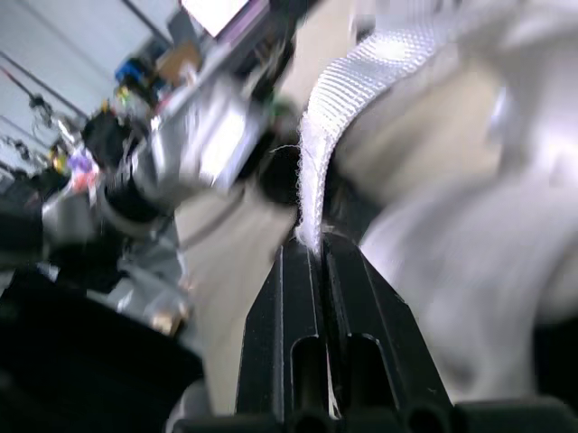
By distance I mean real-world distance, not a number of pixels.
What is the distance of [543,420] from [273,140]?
16.8cm

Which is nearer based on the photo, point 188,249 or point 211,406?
point 211,406

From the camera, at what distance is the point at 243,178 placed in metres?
0.192

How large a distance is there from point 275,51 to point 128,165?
18.1 cm

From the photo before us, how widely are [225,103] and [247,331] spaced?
0.398 feet

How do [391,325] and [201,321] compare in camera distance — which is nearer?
[391,325]

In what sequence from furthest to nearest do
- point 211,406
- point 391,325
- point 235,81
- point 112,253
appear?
point 112,253 → point 211,406 → point 235,81 → point 391,325

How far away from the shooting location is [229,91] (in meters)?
0.162

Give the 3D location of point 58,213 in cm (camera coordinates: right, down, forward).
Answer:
(-20.3, -0.4, 30.1)

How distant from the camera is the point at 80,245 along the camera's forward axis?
30.7 centimetres

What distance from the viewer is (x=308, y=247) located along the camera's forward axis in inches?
3.29

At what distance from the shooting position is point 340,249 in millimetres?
80

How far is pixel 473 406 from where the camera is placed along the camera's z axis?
5.0 centimetres

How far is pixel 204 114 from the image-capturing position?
161mm

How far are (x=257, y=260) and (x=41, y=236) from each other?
7.36 inches

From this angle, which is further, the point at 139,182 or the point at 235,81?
the point at 139,182

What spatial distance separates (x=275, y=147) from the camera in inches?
7.67

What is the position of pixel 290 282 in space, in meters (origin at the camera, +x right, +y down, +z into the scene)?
(0.000, 0.013, 0.072)

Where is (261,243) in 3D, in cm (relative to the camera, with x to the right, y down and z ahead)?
(-2.7, 2.3, 31.5)

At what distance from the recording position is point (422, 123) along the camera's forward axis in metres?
0.270

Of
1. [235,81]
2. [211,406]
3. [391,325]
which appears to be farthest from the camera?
[211,406]

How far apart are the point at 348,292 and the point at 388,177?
7.95 inches
